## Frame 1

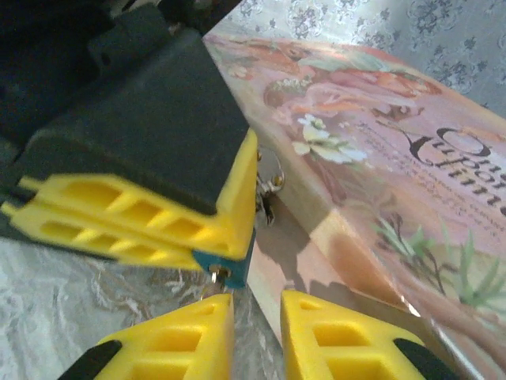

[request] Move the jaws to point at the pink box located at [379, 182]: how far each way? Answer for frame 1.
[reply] Right: 4.8 cm and up: 2.3 cm.
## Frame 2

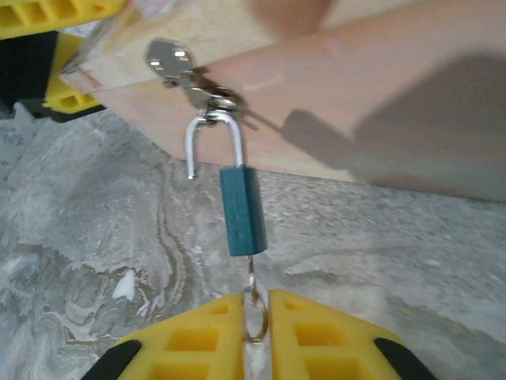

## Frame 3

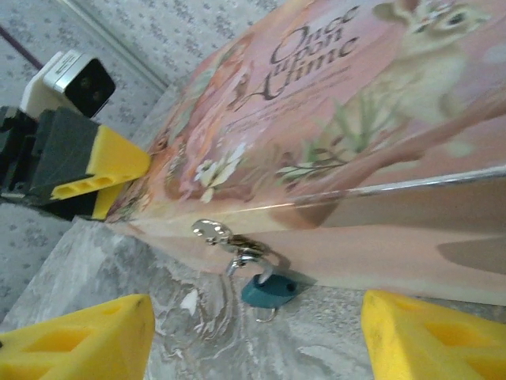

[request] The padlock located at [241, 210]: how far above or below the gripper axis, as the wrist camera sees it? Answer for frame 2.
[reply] Up: 3.4 cm.
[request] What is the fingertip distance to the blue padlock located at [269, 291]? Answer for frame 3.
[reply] 7.4 cm.
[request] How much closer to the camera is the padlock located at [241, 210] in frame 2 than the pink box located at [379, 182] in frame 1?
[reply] 4.1 cm.
